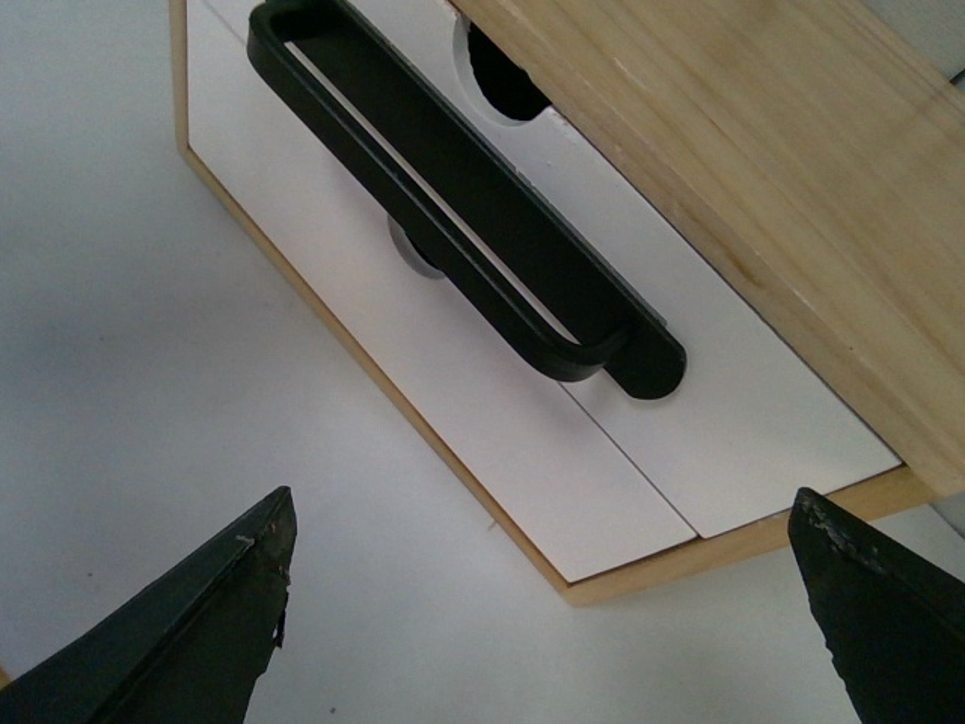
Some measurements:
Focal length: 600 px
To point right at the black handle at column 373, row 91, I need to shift 4.6 centimeters left and 5.0 centimeters up.
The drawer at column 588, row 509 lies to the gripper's right.
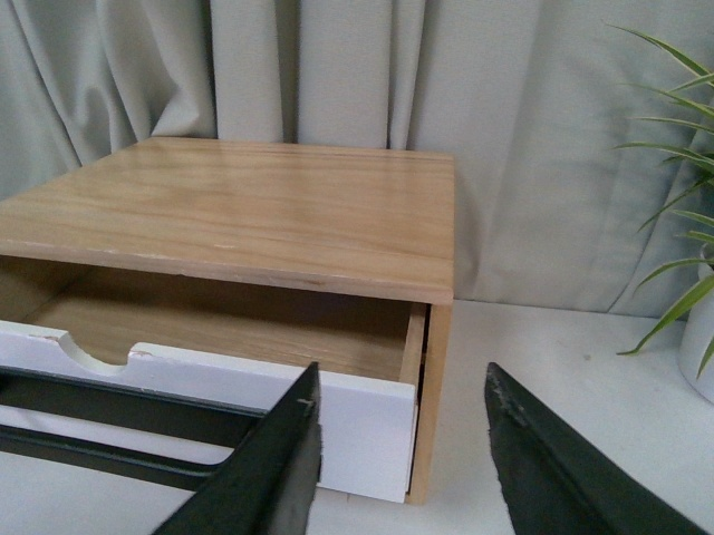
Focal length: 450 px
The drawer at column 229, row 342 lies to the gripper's left.
